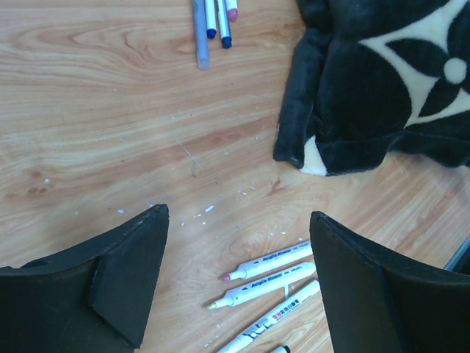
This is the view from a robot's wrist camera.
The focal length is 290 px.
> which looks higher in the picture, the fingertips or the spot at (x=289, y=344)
In the picture, the fingertips appear higher than the spot at (x=289, y=344).
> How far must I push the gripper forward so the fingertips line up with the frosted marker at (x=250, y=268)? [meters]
The gripper's remaining advance to be level with the frosted marker at (x=250, y=268) is 0.015 m.
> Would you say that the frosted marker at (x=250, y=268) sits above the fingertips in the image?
No.
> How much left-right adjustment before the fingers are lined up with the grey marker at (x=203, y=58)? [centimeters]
The off-center distance of the grey marker at (x=203, y=58) from the gripper centerline is 3.7 cm left.
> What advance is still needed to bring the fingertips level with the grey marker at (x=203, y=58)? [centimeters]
Only counting the approach direction, the grey marker at (x=203, y=58) is forward of the fingertip plane by 17.1 cm.
